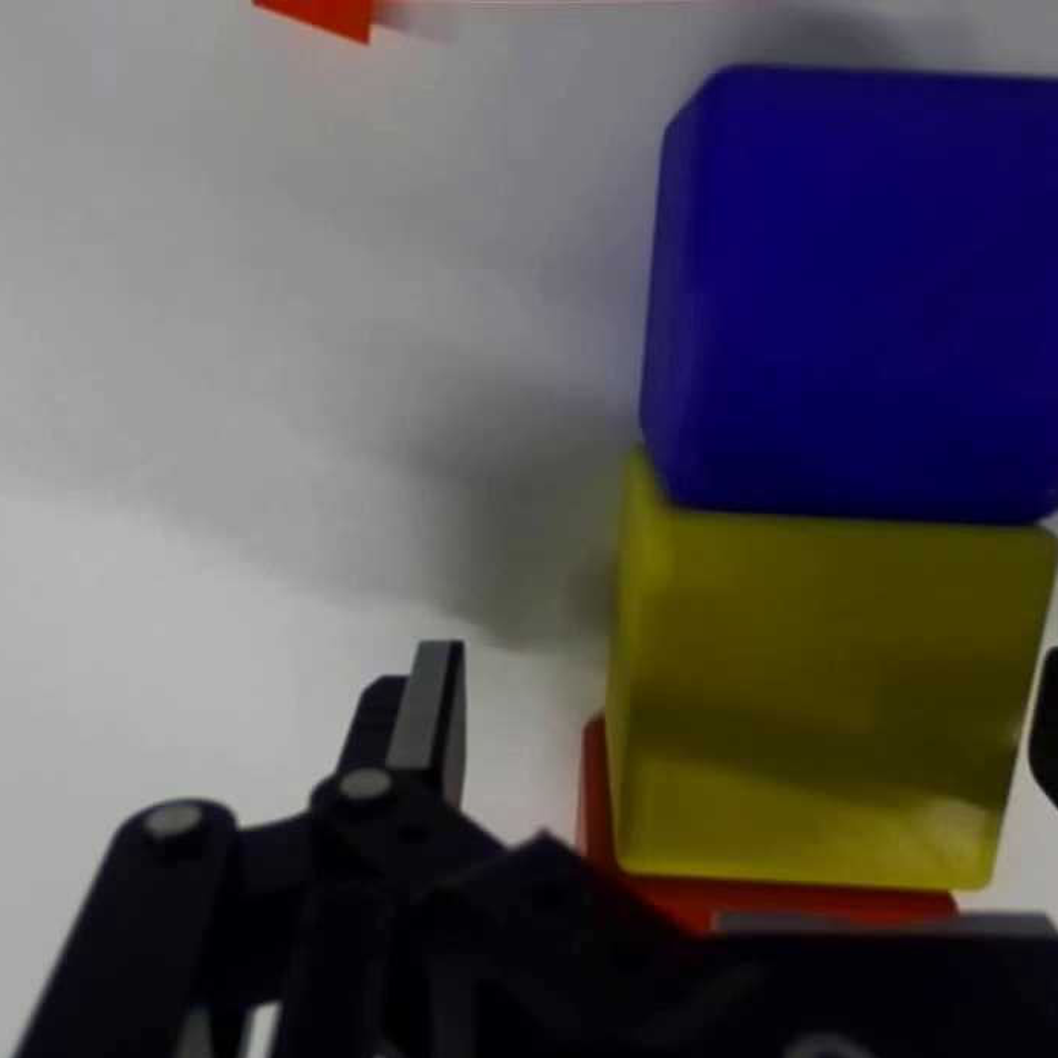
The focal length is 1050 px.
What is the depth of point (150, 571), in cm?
18.1
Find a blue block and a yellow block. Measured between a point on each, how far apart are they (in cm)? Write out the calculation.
Blue block: pixel (893, 239), depth ≈ 11.5 cm
Yellow block: pixel (824, 644), depth ≈ 12.9 cm
Offset in the image plane ≈ 4.6 cm
Depth offset = 12.9 - 11.5 = 1.4 cm
Distance = sqrt(offset in the image plane^2 + depth offset^2) = sqrt(4.6^2 + 1.4^2) = 4.8 cm
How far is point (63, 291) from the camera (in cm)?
16.8
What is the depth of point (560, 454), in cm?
17.3
